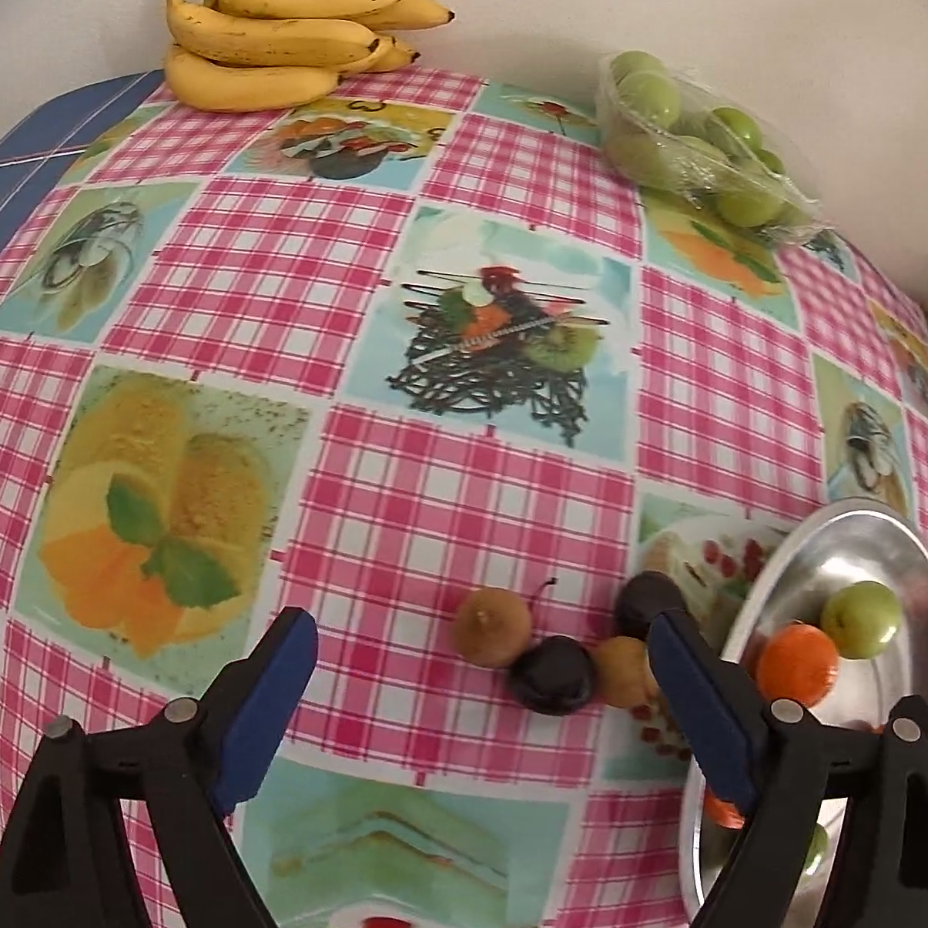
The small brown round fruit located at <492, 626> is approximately 24 mm in width.
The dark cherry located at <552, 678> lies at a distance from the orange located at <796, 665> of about 104 mm.
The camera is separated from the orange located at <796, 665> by 147 mm.
